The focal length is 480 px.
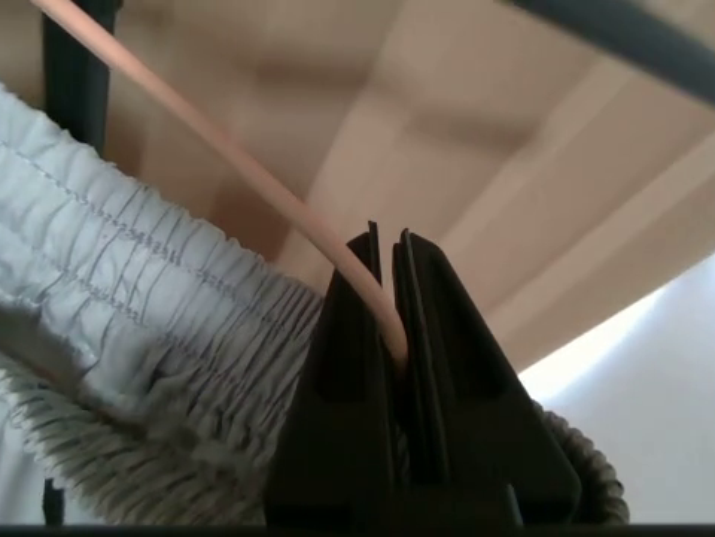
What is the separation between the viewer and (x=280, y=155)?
46.0cm

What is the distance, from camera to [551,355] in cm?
90.5

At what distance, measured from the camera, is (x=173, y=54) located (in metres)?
0.343

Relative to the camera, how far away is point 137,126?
0.403 metres

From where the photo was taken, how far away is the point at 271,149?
0.448 m

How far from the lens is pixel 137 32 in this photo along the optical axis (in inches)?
12.90
